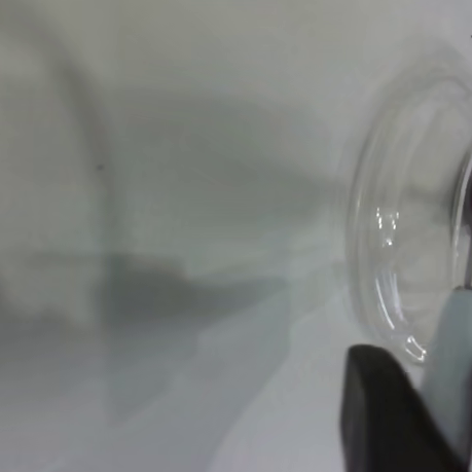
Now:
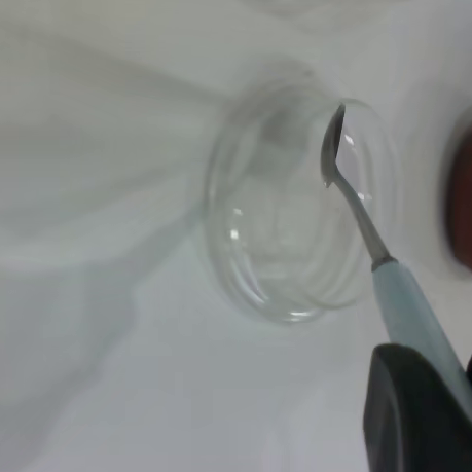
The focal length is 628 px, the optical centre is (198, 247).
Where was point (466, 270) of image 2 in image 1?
out of view
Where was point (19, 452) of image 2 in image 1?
[142, 461]
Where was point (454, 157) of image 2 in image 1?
out of view
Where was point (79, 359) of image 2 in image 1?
[216, 349]
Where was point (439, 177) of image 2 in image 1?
out of view
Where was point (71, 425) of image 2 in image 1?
[199, 430]
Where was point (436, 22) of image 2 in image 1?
out of view
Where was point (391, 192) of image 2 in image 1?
out of view
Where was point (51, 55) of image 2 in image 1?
out of view
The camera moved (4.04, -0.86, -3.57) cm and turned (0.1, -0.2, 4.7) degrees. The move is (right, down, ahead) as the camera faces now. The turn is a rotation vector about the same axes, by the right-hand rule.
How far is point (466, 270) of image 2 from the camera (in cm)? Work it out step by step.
In image 1: out of view, so can't triangulate
Depth ≈ 33.8 cm
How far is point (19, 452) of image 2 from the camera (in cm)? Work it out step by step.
In image 1: (142, 461)
Lens distortion: small
Corrected for the turn = (142, 461) rotated by (-0.1, 0.2, -4.7) degrees = (162, 466)
Parallax in x = 162 - 19 = 143 px
Pixels from centre = 162 - 198 = -36 px
Depth = (focal length * move right - pixels from centre * move ahead) / parallax = (628 * 4.04 - (-36) * (-3.57)) / 143 = (2537.12 - 128.52) / 143 = 2408.6 / 143 = 16.8 cm
